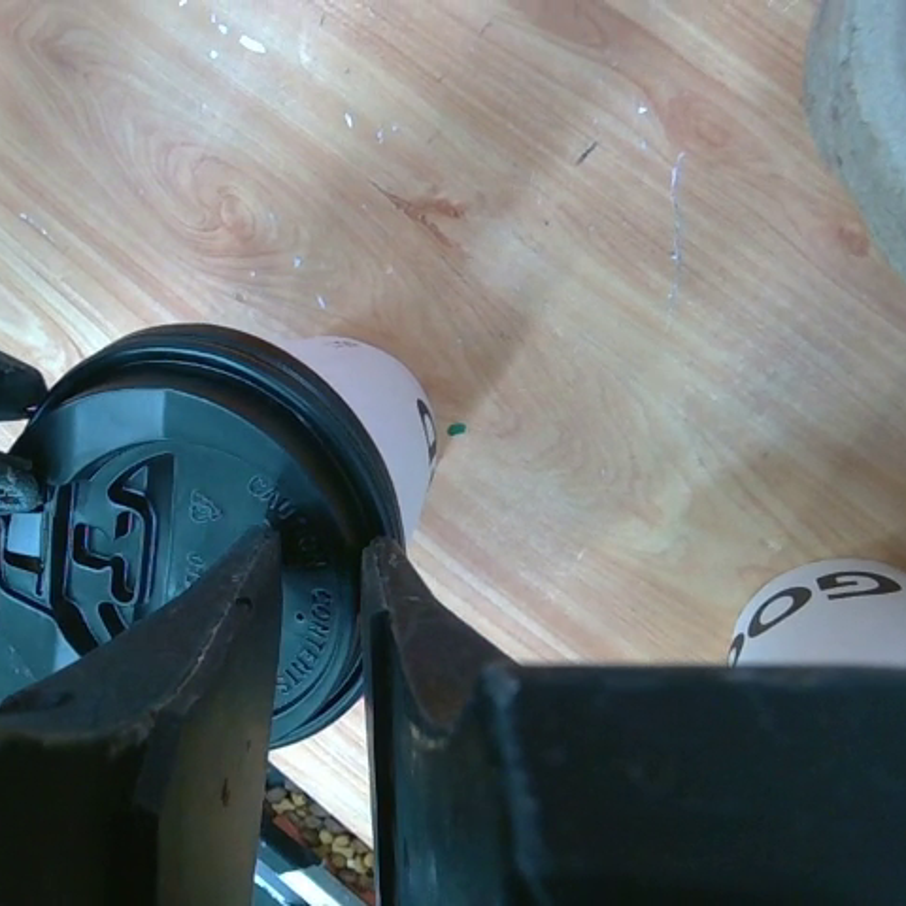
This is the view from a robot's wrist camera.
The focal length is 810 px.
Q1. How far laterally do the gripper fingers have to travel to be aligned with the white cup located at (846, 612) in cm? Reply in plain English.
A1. Laterally, the white cup located at (846, 612) lies away from the gripper tips by 12.3 cm right.

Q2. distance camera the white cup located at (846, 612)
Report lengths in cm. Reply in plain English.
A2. The depth of the white cup located at (846, 612) is 19.1 cm.

